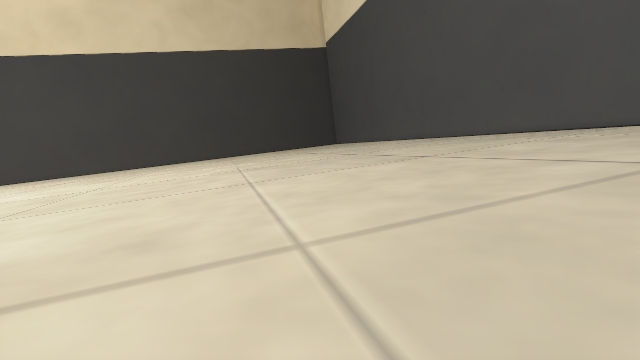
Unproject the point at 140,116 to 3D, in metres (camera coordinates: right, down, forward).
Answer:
(-1.915, -0.677, 3.265)

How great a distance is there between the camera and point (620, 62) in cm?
109.8

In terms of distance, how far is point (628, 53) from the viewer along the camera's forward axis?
107.4cm

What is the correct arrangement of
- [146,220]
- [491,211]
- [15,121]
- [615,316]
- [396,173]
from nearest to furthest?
[615,316]
[491,211]
[146,220]
[396,173]
[15,121]

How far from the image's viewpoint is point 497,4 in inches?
59.83

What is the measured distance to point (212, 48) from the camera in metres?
3.416

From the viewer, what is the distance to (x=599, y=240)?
19.3cm

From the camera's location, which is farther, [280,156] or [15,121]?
[15,121]

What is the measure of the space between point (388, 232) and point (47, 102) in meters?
3.972

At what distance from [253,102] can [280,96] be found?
0.332 meters

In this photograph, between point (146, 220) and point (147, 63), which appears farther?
point (147, 63)

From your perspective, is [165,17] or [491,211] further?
[165,17]

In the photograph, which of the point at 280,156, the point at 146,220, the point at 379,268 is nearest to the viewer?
the point at 379,268

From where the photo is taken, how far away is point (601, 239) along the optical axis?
0.194 metres

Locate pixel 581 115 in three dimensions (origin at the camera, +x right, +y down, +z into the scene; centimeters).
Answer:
(106.1, -26.2, 124.1)

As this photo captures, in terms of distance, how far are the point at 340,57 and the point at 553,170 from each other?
328.3 cm

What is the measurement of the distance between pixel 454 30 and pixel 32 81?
376.2cm

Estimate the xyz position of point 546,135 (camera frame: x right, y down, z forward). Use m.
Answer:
(0.848, -0.167, 1.146)

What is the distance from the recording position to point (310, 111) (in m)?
3.814

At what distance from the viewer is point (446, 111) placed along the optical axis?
1970mm

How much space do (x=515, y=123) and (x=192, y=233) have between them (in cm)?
166.6

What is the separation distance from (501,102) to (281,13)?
2.909 metres

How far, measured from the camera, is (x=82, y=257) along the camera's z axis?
288 mm
